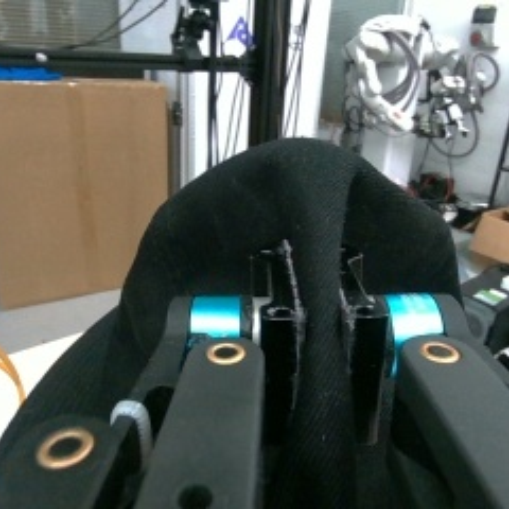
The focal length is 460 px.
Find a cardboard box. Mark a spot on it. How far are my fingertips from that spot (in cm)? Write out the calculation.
Where the fingertips would meet: at (290, 281), depth ≈ 11.2 cm
Cardboard box: at (60, 181), depth ≈ 182.7 cm
Forward = object depth - fingertip depth = 182.7 - 11.2 = 171.5 cm
Right of the fingertips ≈ -77.9 cm
Down from the fingertips ≈ -29.5 cm
Total distance = √(forward² + right² + down²) = √(171.5² + (-77.9)² + (-29.5)²) = 190.7 cm
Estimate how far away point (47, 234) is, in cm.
187.9
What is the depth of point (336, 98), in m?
3.111
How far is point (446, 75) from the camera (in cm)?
293.8
